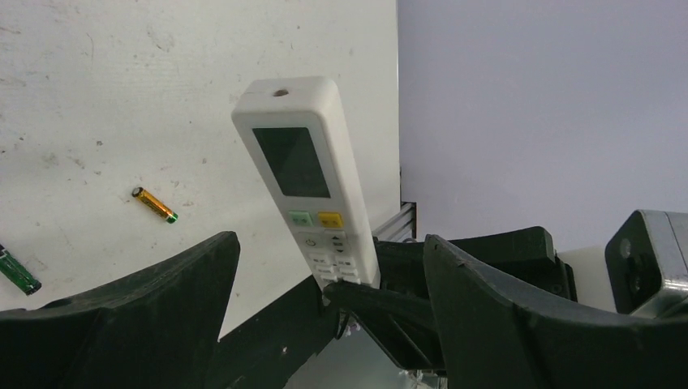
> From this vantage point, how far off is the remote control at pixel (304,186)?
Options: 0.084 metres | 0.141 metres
0.141 metres
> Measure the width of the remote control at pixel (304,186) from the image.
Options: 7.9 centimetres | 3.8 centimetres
3.8 centimetres
